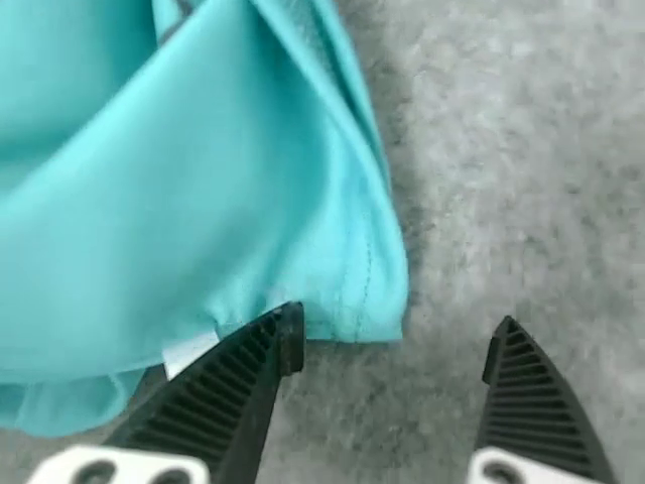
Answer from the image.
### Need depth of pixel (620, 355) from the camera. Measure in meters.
0.126 m

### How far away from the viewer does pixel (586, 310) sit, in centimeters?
12.6 cm

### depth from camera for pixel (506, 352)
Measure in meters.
0.105 m

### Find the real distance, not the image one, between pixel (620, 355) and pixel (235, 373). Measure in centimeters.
10.4 cm

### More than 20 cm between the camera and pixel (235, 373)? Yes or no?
no

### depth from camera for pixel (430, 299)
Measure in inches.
5.0 in

